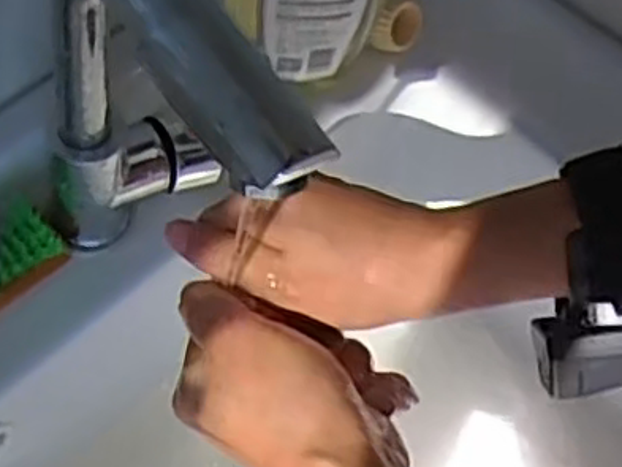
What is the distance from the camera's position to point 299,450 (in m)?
0.345

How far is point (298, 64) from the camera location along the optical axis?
0.528 m

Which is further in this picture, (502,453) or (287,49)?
(502,453)

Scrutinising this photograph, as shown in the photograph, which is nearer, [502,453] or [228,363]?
[228,363]

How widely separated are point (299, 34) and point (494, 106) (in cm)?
14.0

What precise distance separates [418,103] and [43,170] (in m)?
0.239

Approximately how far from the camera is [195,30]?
276 millimetres

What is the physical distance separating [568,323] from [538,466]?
0.707 ft

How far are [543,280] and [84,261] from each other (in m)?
0.236

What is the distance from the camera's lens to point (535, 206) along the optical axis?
37.7 cm

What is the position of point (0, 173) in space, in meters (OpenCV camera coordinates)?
(-0.156, -0.030, 0.471)

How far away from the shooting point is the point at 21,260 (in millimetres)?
464

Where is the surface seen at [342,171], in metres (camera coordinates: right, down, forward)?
(0.021, -0.041, 0.642)

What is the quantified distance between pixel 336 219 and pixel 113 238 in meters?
0.163

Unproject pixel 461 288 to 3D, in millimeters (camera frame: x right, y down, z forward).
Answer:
(57, 21, 379)

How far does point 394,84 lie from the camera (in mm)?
579

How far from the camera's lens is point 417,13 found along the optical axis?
0.565 m

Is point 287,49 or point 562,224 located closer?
point 562,224

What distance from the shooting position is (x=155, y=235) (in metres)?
0.513

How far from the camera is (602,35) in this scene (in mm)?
568

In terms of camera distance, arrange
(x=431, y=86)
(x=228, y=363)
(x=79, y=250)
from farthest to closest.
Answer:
(x=431, y=86), (x=79, y=250), (x=228, y=363)

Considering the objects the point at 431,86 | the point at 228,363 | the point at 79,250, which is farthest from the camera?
the point at 431,86

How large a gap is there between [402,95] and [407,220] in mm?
225
